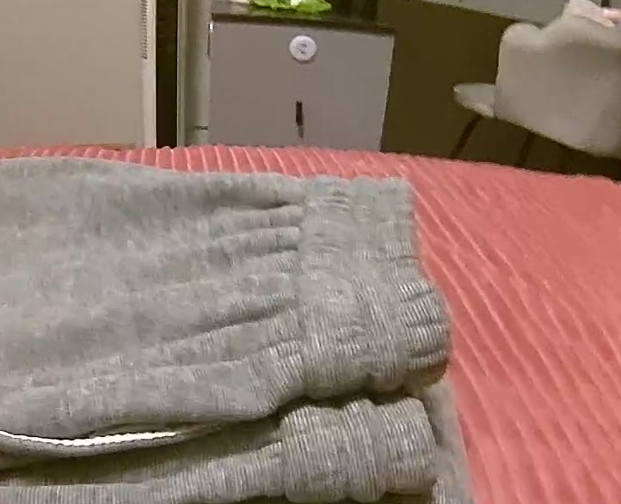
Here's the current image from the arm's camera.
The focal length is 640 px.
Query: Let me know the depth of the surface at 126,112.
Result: 171.4 centimetres
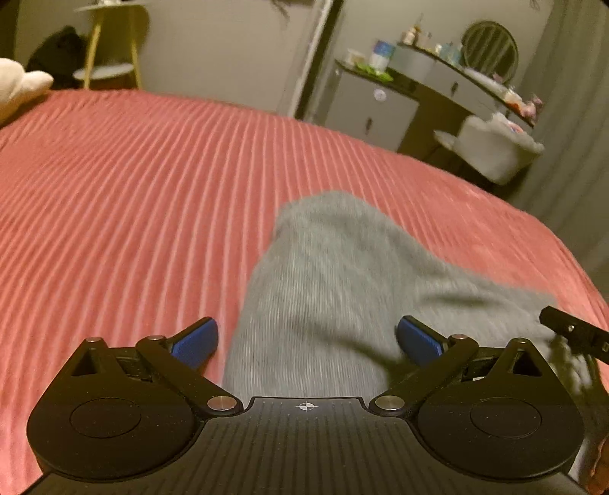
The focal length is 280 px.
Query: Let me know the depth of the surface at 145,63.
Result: 119.1 centimetres
